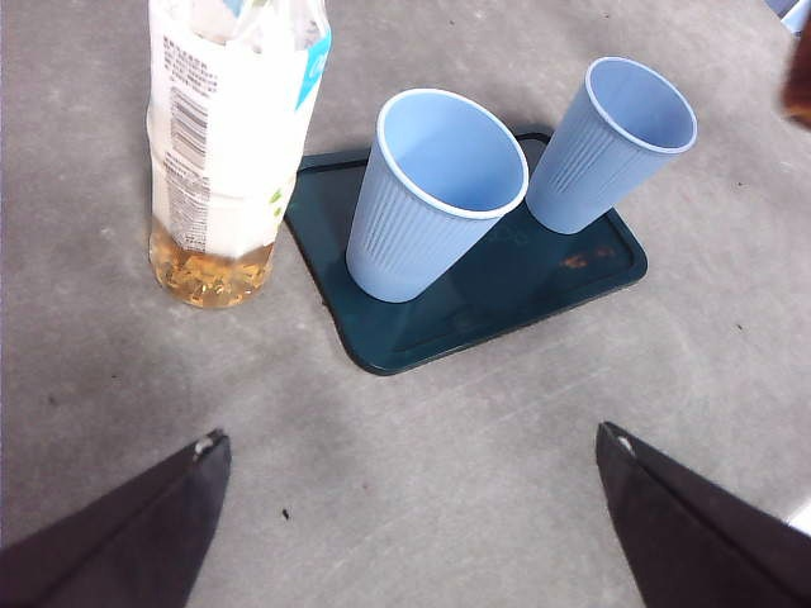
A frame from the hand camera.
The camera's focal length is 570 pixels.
Q1. The bottle @ column 237, row 63 is on the left or the right of the end effector?
A1. Confirmed: left.

Q2. In which lateral direction, left or right, does the tray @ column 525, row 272 sit relative to the gripper?
A2. right

Q3. How far must the jaws travel forward to reach the level of the bottle @ column 237, row 63 (cm)?
A3. 10.2 cm or so.

Q4. What's the remaining forward stroke to the tray (cm)?
A4. Approximately 30.1 cm.

